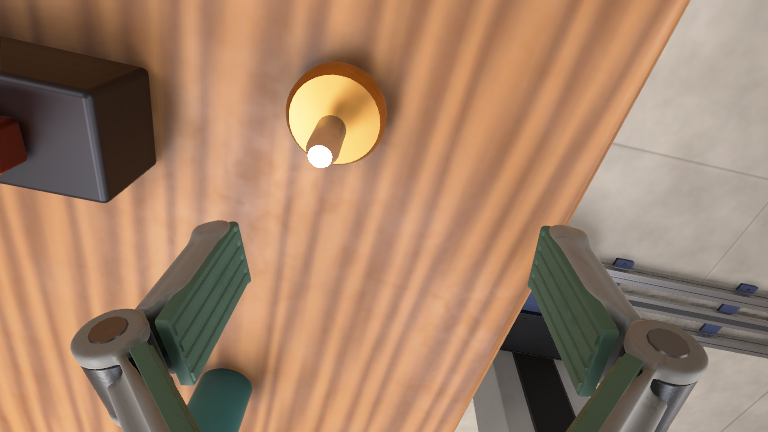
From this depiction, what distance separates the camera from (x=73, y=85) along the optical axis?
9.49 inches

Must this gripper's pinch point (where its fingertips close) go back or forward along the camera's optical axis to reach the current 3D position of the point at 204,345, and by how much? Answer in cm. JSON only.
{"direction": "back", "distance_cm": 2.5}

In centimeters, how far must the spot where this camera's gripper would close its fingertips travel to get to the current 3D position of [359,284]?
27.1

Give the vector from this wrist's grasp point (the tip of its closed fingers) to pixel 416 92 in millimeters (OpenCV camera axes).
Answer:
(23, -104, 164)

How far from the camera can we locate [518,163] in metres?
0.327

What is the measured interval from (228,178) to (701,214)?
4.593 ft

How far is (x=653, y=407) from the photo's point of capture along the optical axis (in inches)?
3.23

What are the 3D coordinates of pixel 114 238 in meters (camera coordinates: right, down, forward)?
(-0.253, 0.021, 0.380)

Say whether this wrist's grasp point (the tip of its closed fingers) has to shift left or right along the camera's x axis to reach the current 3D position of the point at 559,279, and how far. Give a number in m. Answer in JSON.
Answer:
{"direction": "right", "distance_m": 0.047}

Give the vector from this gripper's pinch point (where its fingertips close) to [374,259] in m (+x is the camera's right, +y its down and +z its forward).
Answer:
(-0.010, 0.029, 0.247)

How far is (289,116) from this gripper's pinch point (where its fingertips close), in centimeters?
18.1

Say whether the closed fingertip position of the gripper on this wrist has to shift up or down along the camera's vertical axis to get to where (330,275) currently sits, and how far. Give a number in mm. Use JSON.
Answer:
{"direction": "down", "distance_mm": 46}

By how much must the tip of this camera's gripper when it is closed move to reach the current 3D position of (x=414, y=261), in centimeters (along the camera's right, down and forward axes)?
(2.8, 3.1, 24.7)

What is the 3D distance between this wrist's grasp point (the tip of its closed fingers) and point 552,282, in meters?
0.051

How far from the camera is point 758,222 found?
48.44 inches

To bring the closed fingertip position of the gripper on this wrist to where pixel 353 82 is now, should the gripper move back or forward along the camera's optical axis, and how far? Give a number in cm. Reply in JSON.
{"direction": "forward", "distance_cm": 13.4}

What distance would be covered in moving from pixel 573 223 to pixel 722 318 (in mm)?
688

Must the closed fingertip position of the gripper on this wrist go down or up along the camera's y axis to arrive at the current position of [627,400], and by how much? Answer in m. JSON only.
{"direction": "down", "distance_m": 0.022}

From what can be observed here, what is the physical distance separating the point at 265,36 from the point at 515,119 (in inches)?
7.55

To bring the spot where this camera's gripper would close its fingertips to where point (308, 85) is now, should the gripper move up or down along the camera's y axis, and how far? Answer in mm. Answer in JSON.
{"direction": "up", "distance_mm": 100}
